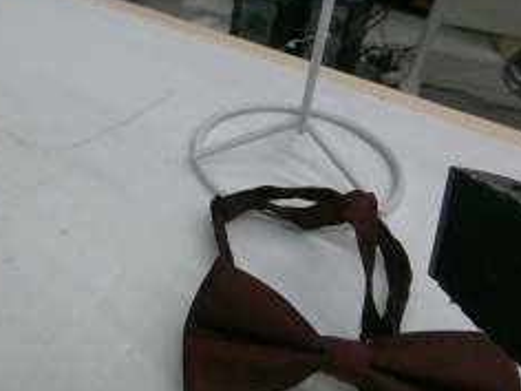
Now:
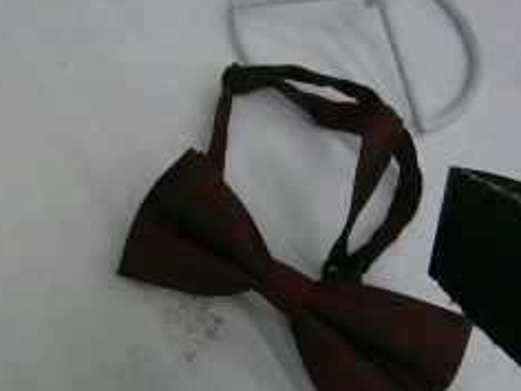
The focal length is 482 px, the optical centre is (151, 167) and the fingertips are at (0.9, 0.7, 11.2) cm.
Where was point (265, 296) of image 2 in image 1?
[330, 373]
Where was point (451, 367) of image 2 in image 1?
[514, 382]
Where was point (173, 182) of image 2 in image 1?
[210, 291]
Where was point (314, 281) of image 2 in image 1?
[366, 343]
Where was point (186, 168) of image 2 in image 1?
[219, 275]
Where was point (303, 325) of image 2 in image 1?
[377, 384]
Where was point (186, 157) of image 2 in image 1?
[215, 267]
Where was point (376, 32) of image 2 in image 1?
[311, 153]
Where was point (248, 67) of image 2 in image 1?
[228, 195]
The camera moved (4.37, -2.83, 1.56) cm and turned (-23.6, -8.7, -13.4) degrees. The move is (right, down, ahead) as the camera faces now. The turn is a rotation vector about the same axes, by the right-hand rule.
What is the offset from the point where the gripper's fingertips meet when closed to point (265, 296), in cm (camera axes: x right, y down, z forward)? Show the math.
Match in image 1: (330, 373)
Lens distortion: small
Without the rotation = (330, 373) rotated by (23.6, 8.7, 13.4) degrees = (366, 212)
Parallax in x = 366 - 265 = 101 px
Pixels from centre = 366 - 151 = 215 px
Depth = (focal length × move right - pixels from centre × move ahead) / parallax = (482 × 4.37 - 215 × 1.56) / 101 = (2106.34 - 335.4) / 101 = 1770.94 / 101 = 17.5 cm
Right of the camera = (x - centre x) × depth / focal length = (265 - 151) × 17.5 / 482 = 4.1 cm
Down from the camera = (y - centre y) × depth / focal length = (296 - 167) × 17.5 / 482 = 4.7 cm
Offset = (right, down, depth) - fingertips = (4.1, 4.7, 17.5) - (0.9, 0.7, 11.2) = (3.2, 4.0, 6.3) cm
Between the fingers? no
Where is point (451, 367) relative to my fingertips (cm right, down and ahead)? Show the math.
Match in image 1: (514, 382)
Lens distortion: small
Without the rotation = (514, 382) rotated by (23.6, 8.7, 13.4) degrees = (545, 267)
Parallax in y = 267 - 367 = -100 px
Pixels from centre = 267 - 167 = 100 px
Depth = (focal length × move down - pixels from centre × move ahead) / parallax = (482 × (-2.83) - 100 × 1.56) / (-100) = (-1364.06 - 156) / (-100) = -1520.06 / (-100) = 15.2 cm
Right of the camera ≈ 9.6 cm
Down from the camera ≈ 6.4 cm
Offset = (right, down, depth) - fingertips = (9.6, 6.4, 15.2) - (0.9, 0.7, 11.2) = (8.7, 5.7, 4.0) cm
Between the fingers? no
